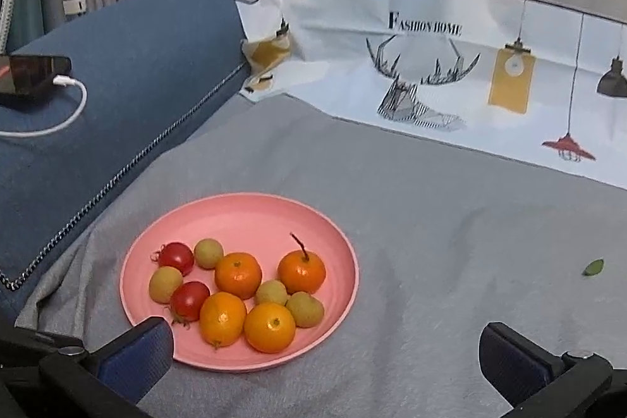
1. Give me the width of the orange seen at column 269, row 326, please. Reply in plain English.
The orange seen at column 269, row 326 has a width of 37 millimetres.
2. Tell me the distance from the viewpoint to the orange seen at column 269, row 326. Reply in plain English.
Measured from the camera, the orange seen at column 269, row 326 is 331 millimetres away.
